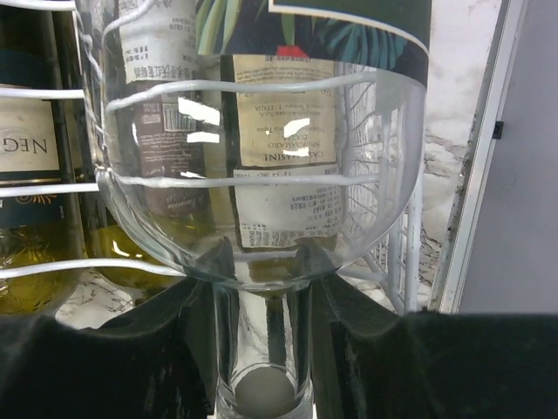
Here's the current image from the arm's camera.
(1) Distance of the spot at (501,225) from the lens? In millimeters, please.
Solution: approx. 251 millimeters
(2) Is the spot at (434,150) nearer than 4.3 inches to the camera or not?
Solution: no
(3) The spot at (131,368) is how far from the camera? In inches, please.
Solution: approx. 2 inches
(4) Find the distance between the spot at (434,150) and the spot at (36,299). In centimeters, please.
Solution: approx. 29 centimeters
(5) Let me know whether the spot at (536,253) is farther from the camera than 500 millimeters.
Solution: no
